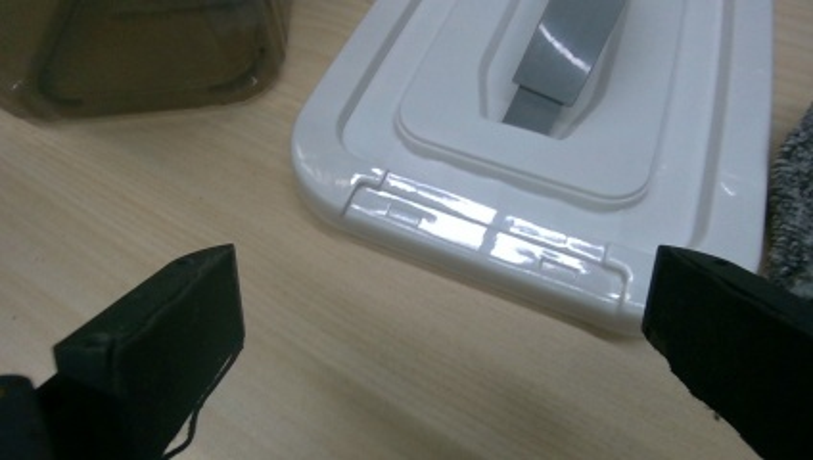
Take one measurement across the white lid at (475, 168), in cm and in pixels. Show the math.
Real size: about 16.7 cm
Endpoints: (296, 168), (766, 168)
Size in the image = 766 - 296 = 470 px
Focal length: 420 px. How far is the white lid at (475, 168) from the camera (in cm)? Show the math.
Distance = focal length * real size / size in the image = 420 * 16.7 / 470 = 14.9 cm
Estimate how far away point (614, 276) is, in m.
0.13
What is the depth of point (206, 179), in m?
0.17
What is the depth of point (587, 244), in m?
0.14
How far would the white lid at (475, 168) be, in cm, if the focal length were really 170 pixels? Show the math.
Distance = focal length * real size / size in the image = 170 * 16.7 / 470 = 6.0 cm
